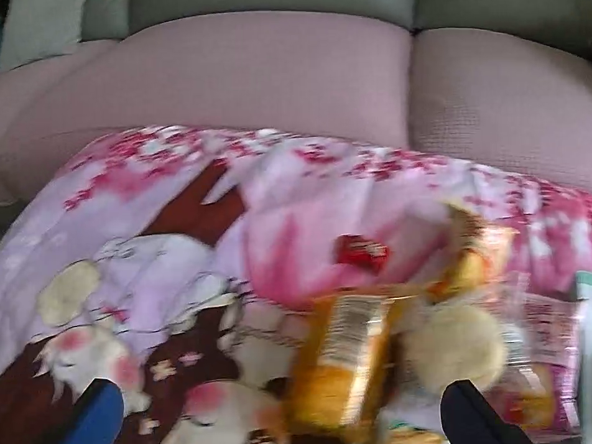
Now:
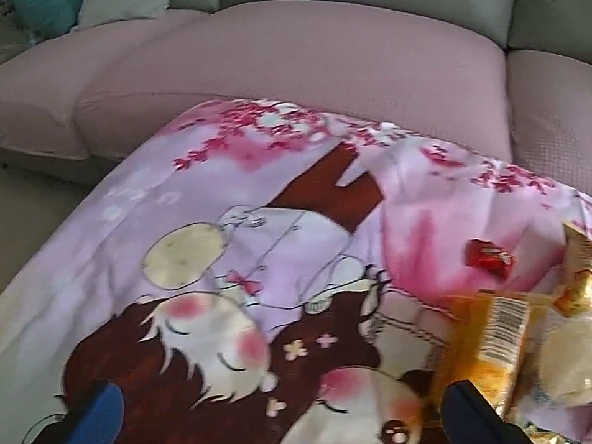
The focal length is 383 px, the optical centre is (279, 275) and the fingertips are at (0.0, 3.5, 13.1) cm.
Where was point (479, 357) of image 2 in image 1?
[319, 362]
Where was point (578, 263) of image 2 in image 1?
[460, 243]
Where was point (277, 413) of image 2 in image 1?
[152, 431]
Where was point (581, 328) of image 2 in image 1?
[448, 315]
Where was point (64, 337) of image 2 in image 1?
out of view
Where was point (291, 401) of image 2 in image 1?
[163, 418]
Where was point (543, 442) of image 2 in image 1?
[419, 441]
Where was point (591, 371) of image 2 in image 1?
[470, 360]
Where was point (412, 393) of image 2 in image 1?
[275, 402]
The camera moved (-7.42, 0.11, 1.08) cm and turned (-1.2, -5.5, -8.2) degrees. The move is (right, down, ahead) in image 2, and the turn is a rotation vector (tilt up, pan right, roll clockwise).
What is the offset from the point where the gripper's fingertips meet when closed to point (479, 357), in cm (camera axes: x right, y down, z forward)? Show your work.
Same point in image 1: (319, 362)
Lens distortion: too large to triangulate
Depth by eye ≈ 18.7 cm
Right of the camera ≈ 11.0 cm
Down from the camera ≈ 4.5 cm
From the fingertips = (right, down, depth) - fingertips = (11.0, 4.5, 18.7) - (0.0, 3.5, 13.1) = (11.0, 1.0, 5.6) cm
Is that point where the fingertips would close? no
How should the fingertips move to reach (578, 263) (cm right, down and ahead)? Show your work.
Same point in image 1: (460, 243)
Lens distortion: too large to triangulate
Depth by eye ≈ 22.7 cm
Right of the camera ≈ 22.9 cm
Down from the camera ≈ -0.9 cm
From the fingertips = (right, down, depth) - fingertips = (22.9, -0.9, 22.7) - (0.0, 3.5, 13.1) = (22.9, -4.4, 9.6) cm
Is that point where the fingertips would close? no
